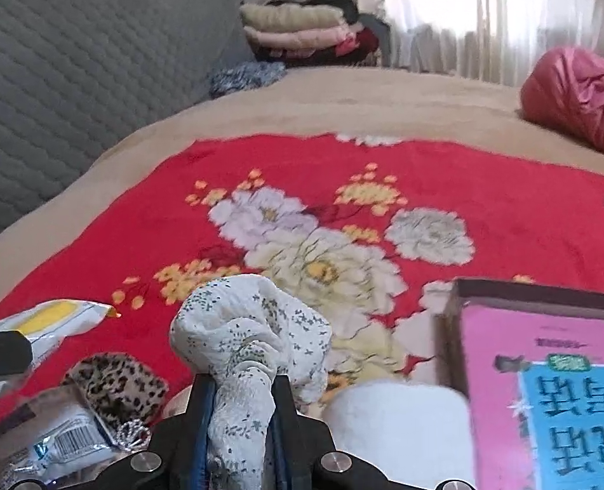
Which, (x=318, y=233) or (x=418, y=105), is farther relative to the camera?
(x=418, y=105)

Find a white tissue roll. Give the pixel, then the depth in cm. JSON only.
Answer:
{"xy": [397, 420], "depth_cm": 17.0}

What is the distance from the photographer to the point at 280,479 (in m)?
0.073

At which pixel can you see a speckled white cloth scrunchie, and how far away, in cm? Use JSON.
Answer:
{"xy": [251, 344], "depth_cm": 11.3}

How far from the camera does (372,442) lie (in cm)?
16.2

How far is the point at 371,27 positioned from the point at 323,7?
73.0 cm

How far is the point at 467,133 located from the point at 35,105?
36.27 inches

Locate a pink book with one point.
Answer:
(575, 457)

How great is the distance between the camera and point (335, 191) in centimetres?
54.9

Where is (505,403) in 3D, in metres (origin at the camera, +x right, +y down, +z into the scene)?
(0.154, 0.110, 0.244)

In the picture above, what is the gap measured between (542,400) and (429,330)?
116 millimetres

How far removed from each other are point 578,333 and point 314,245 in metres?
0.301

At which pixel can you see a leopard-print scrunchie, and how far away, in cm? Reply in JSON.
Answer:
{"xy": [118, 385], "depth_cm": 22.7}

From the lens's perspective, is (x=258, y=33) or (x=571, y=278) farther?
(x=258, y=33)

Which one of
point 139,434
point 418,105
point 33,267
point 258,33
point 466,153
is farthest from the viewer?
point 258,33

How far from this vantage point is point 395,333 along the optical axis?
0.312 metres

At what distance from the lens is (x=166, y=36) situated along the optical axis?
3.559ft

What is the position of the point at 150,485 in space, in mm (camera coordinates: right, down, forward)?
(-29, 48, 64)

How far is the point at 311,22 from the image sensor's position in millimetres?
1687

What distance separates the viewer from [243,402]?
94 mm

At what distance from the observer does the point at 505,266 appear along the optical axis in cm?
40.2
